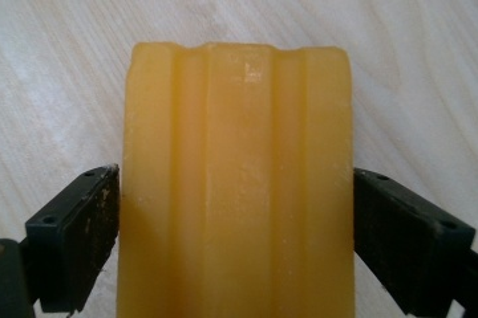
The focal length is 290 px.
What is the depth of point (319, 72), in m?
0.080
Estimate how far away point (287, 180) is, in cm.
7.8
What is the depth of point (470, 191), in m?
0.118
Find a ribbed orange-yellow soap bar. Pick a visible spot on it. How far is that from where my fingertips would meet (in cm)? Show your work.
Where the fingertips would meet: pixel (223, 181), depth ≈ 11.2 cm
Ribbed orange-yellow soap bar: pixel (235, 221), depth ≈ 7.6 cm
Ahead = object depth − fingertip depth = 7.6 − 11.2 = -3.6 cm
Right of the fingertips ≈ 0.0 cm
Down from the fingertips ≈ 0.8 cm
Total distance = √(ahead² + right² + down²) = √((-3.6)² + 0.0² + 0.8²) = 3.7 cm
